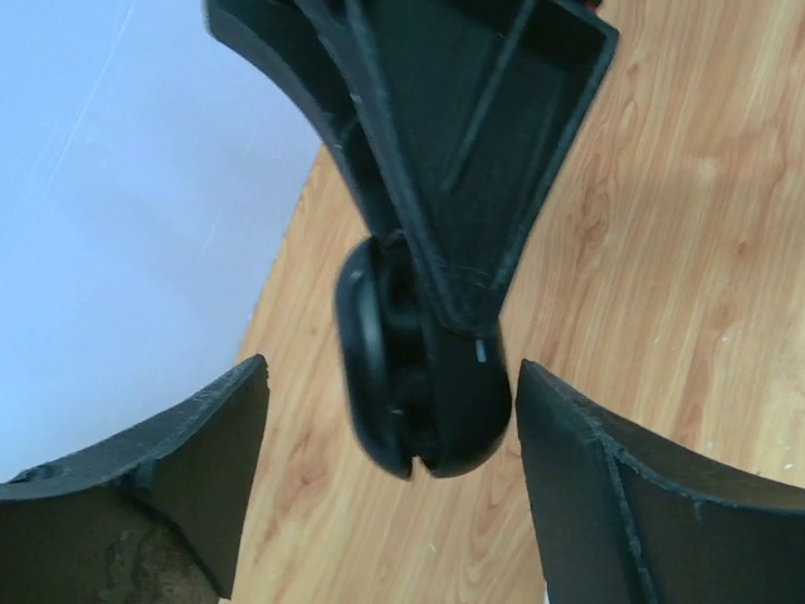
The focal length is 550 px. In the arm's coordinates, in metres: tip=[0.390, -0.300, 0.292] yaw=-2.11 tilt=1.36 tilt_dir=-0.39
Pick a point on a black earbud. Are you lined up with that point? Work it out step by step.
Black earbud: at (425, 371)
Going straight down, the gripper lands at: (392, 371)
Error right in the picture ≈ 0.014 m
Error up in the picture ≈ -0.004 m
Picture right, in the arm's axes = (cos(yaw), sin(yaw)) = (cos(-2.11), sin(-2.11)) = (-0.513, -0.858)
Picture up, in the arm's axes = (-sin(yaw), cos(yaw)) = (0.858, -0.513)
Move = error right × picture right + error up × picture up = 0.014 × (-0.513, -0.858) + (-0.004) × (0.858, -0.513) = (-0.011, -0.010) m
New position = tip + move = (0.390, -0.300) + (-0.011, -0.010) = (0.379, -0.310) m
Distance to move = √((-0.011)² + (-0.010)²) = 0.015 m
Lined up (within 0.02 m)? 0.015 < 0.02, so yes
